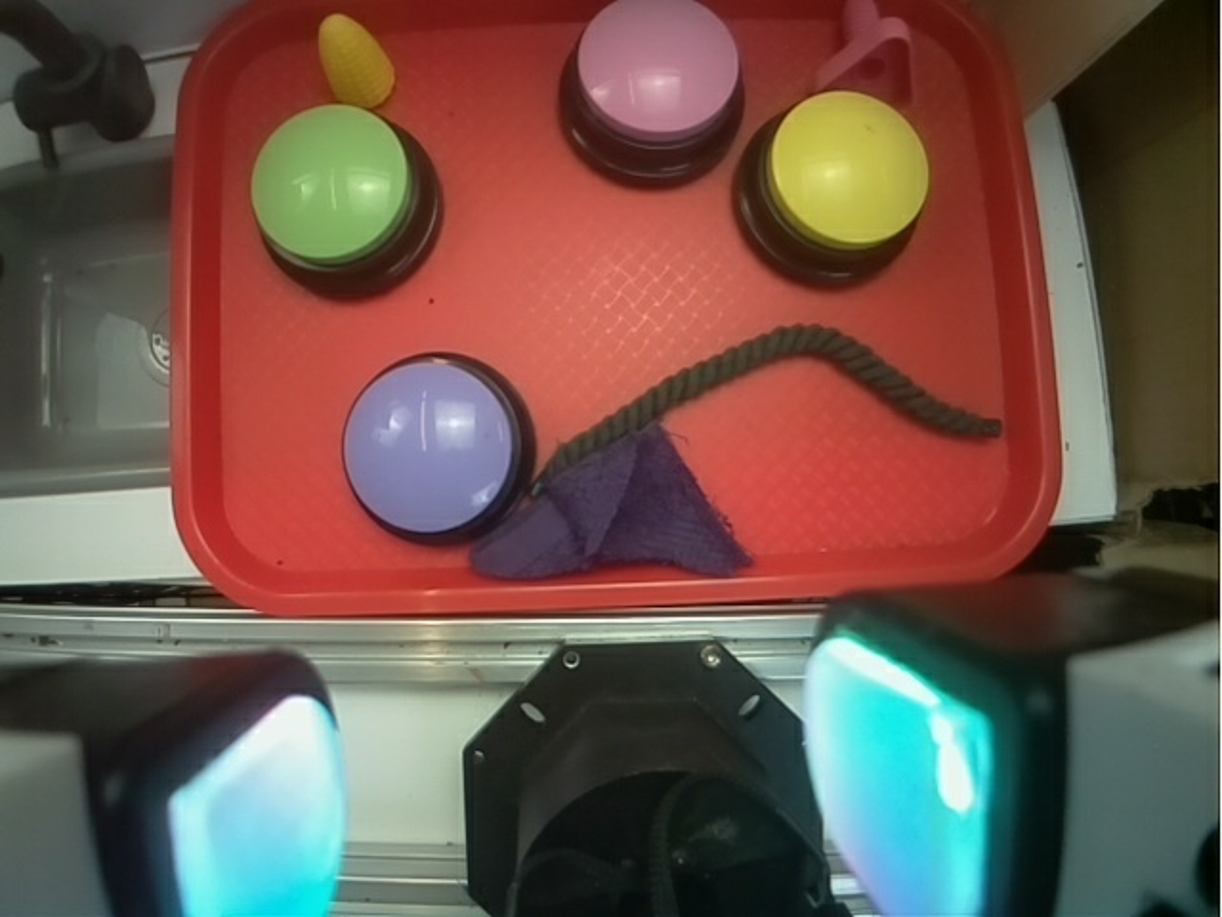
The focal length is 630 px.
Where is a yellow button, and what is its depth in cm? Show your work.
Position in the image: (846, 157)
Edge pixels: (768, 170), (927, 170)
Size in the image = 927 − 768 = 159 px
Actual size ≈ 7.3 cm
Depth = focal length × actual size / size in the image = 630 × 7.3 / 159 = 28.9 cm
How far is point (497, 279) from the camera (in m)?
0.299
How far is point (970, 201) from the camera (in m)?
0.305
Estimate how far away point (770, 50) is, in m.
0.305
